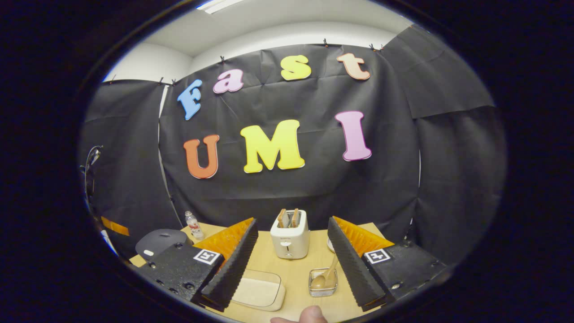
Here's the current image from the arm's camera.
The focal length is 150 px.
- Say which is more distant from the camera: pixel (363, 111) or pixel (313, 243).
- Pixel (363, 111), I'd say.
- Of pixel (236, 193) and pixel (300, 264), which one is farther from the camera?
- Pixel (236, 193) is deeper.
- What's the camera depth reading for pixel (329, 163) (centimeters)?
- It's about 76.1 cm away.
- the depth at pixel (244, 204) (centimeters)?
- Close to 82.5 cm.
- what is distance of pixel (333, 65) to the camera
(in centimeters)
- I'd say 73.1 cm.
